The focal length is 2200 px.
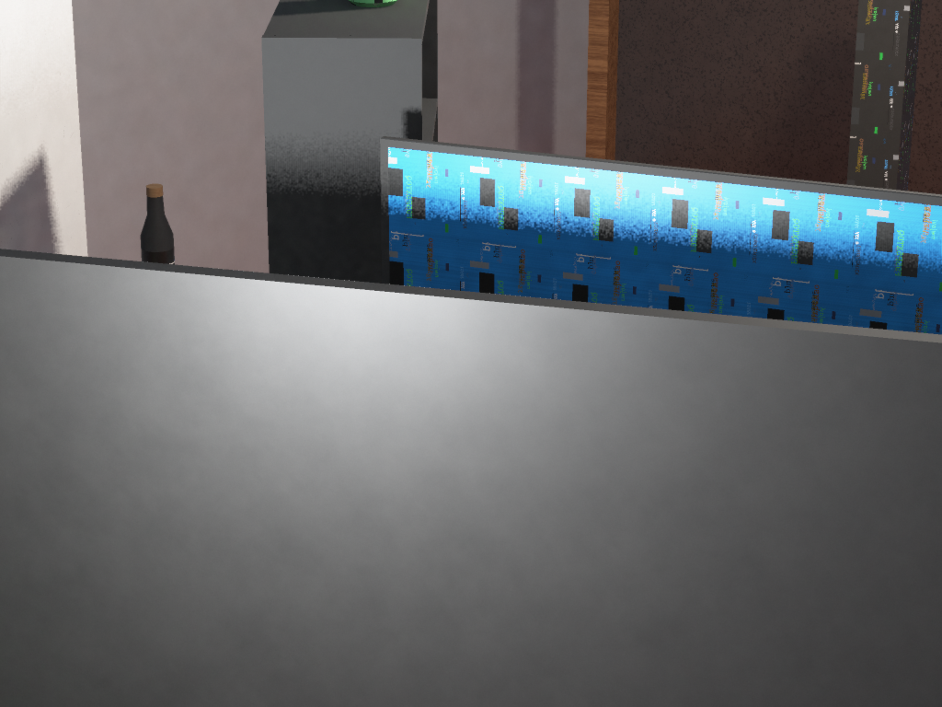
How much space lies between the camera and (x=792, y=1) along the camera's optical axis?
6333 mm

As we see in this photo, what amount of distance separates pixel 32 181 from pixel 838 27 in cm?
376.7

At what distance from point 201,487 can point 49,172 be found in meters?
1.040

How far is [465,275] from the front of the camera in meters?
2.273

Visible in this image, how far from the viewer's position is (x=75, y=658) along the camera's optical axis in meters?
2.162

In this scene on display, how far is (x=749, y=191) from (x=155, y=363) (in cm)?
59.3

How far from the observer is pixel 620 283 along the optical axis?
2.213 meters

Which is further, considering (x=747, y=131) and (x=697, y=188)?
(x=747, y=131)

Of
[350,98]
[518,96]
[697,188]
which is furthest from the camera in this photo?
[518,96]

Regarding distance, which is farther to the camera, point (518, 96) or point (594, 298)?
point (518, 96)

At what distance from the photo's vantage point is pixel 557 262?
7.317ft

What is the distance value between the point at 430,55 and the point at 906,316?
93.1 centimetres

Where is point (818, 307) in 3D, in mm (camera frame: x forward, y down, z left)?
(2147, -44, -338)

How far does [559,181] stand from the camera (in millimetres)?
2199

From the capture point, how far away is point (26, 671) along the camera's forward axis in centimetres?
218.3

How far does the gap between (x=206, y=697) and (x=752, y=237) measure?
694 millimetres

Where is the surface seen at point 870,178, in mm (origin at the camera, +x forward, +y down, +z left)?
(3885, -309, -705)

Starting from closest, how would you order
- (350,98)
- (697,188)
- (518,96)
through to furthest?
(697,188) < (350,98) < (518,96)

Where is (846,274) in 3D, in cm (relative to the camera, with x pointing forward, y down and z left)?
(212.5, -7.6, -36.2)

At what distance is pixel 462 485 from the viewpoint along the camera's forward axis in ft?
6.507

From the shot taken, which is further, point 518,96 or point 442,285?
point 518,96

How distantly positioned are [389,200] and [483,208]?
10.3 centimetres

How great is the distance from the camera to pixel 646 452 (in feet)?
6.314
